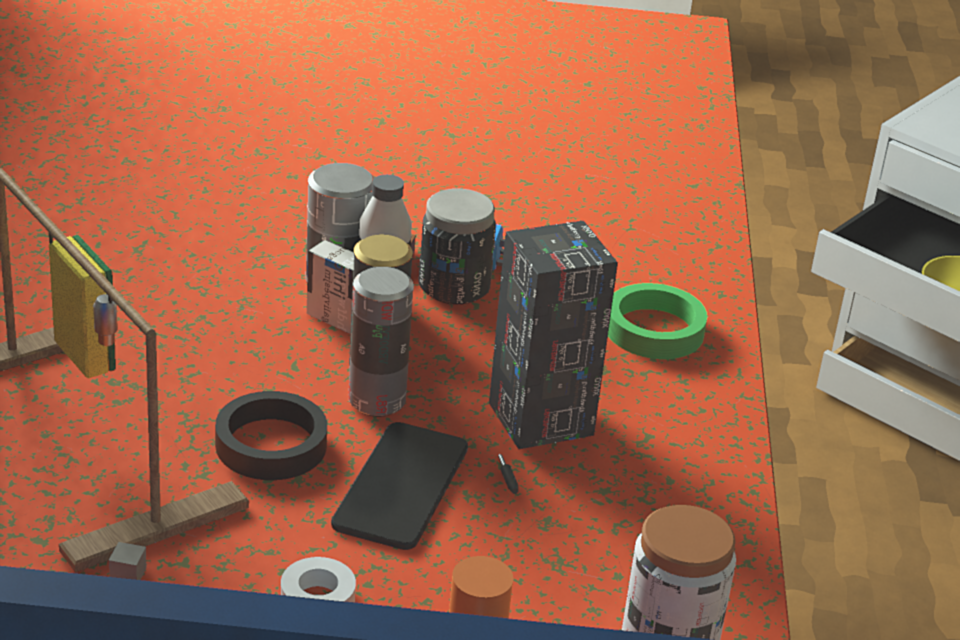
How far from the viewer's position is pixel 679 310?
188.2 centimetres

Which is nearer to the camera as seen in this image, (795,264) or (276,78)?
(276,78)

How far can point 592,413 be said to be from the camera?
1695 mm

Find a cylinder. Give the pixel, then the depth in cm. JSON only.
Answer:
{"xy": [481, 587], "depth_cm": 143.7}

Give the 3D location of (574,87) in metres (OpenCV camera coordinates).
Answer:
(0.116, -0.285, 2.294)

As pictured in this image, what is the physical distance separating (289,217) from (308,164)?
4.61 inches

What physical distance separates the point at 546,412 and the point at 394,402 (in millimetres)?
141

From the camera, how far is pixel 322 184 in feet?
5.938

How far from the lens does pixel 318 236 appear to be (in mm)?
1831

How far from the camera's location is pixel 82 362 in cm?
158.5

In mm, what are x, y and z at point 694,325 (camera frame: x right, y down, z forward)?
(210, 5, 1833)

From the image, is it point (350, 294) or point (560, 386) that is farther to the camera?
point (350, 294)

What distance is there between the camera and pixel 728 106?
7.490 feet

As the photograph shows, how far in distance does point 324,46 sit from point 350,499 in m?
0.891

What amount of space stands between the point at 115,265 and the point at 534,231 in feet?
1.589

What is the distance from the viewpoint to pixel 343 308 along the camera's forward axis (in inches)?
71.12

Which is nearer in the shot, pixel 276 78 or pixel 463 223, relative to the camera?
pixel 463 223

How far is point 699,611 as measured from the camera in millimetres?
1415
